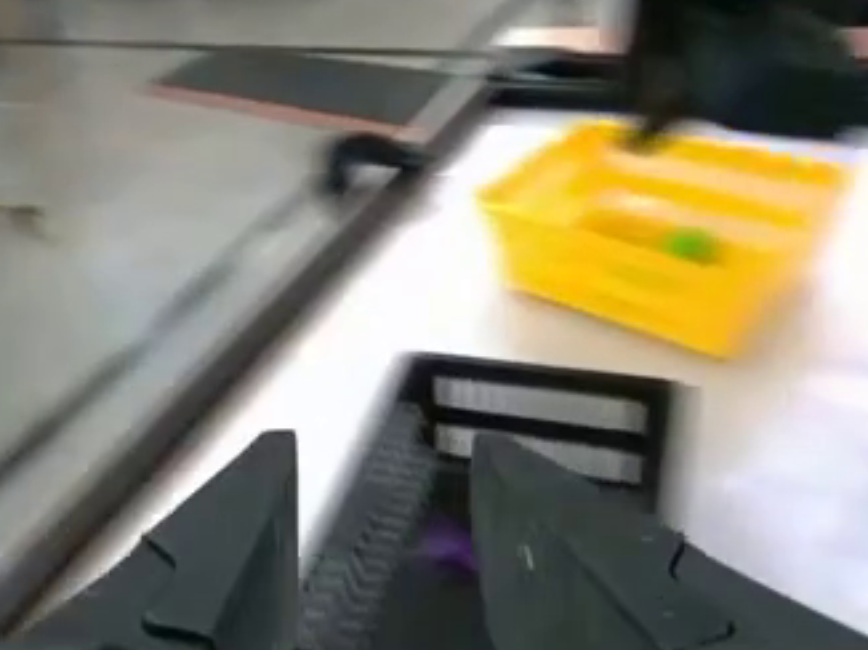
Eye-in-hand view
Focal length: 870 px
how far left or right do the fingers have to go to be in line with the black basket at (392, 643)
Give it in meters. Answer: right by 0.020m
